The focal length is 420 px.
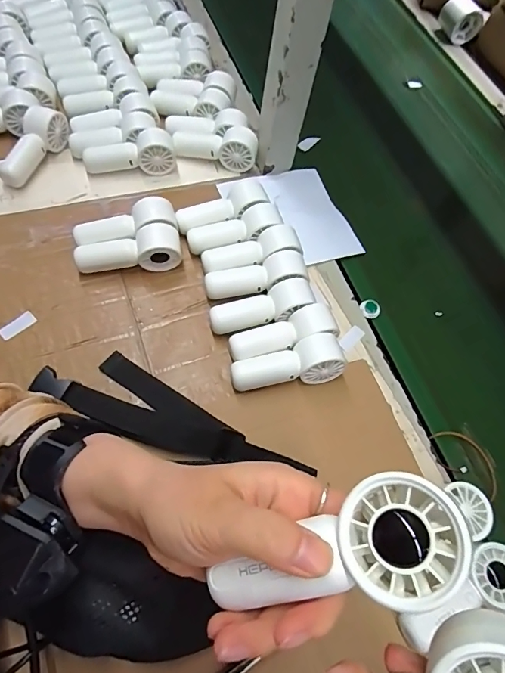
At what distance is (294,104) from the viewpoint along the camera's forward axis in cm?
49.0

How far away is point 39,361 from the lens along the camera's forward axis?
0.413m

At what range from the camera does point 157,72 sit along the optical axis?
1.966 ft

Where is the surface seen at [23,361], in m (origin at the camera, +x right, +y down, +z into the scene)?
(-0.224, 0.024, 0.410)

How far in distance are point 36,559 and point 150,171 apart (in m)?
0.454

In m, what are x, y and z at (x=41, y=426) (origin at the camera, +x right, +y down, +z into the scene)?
(-0.135, 0.058, 0.269)

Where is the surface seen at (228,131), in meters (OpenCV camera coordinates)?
(-0.031, -0.264, 0.542)

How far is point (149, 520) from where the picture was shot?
193mm

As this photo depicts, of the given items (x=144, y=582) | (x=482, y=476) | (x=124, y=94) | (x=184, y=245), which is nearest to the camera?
(x=144, y=582)

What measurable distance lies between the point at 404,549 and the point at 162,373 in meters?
0.304

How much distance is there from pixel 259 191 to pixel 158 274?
5.84 inches

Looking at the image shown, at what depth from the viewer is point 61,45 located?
59.7cm

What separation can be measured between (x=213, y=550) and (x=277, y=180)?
491 millimetres

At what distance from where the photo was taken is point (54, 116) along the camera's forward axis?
51.0 centimetres

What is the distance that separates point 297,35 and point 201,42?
0.853ft

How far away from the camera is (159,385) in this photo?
16.41 inches

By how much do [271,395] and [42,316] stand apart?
0.249 m

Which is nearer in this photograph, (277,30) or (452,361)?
(277,30)

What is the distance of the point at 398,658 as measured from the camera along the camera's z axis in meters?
0.167

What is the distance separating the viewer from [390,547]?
0.163 meters

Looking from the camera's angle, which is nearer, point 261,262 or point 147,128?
point 261,262

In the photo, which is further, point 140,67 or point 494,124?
point 494,124

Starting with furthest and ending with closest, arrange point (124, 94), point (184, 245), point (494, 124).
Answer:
point (494, 124) > point (124, 94) > point (184, 245)
